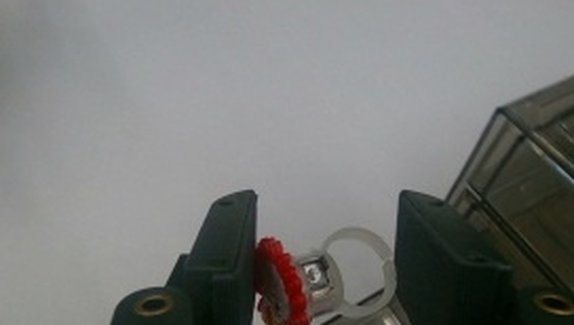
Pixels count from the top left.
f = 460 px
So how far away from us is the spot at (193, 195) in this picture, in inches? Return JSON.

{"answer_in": 9.0}

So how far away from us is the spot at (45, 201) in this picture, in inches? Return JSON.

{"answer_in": 8.7}

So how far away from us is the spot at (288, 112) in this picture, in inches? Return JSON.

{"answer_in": 10.5}

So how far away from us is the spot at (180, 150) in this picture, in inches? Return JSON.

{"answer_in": 9.7}

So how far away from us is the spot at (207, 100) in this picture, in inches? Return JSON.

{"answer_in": 10.6}

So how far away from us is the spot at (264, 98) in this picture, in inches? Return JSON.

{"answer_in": 10.7}

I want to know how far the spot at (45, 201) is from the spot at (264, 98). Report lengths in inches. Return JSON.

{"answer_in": 5.1}

